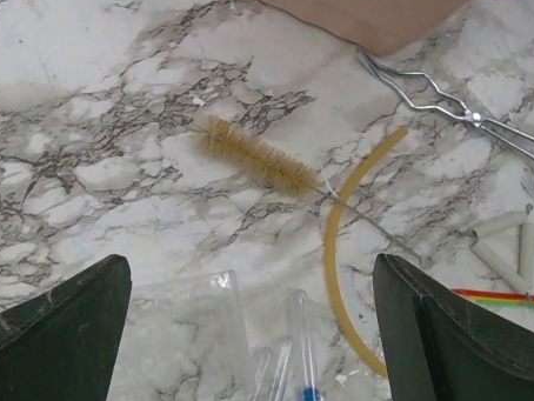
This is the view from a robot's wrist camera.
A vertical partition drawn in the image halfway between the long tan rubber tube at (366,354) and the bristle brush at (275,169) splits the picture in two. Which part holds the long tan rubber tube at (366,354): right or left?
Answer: right
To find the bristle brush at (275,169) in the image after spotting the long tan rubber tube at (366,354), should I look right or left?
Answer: left
